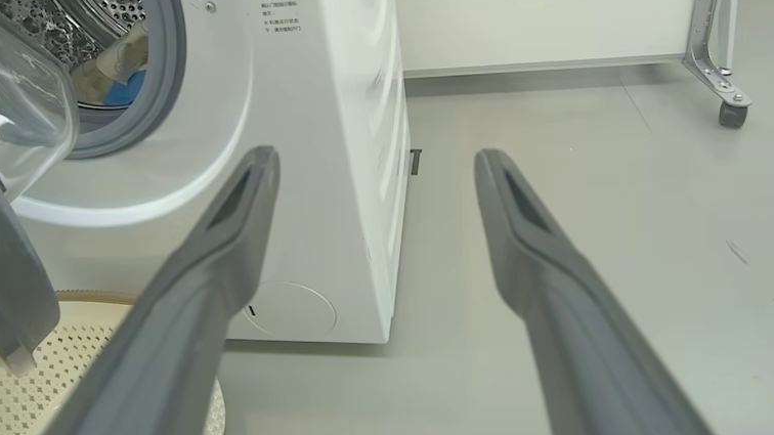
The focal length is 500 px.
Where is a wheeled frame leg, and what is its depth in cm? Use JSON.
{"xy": [696, 61], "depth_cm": 99.3}
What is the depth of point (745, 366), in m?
0.544
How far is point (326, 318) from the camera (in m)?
0.586
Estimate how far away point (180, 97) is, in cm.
46.2
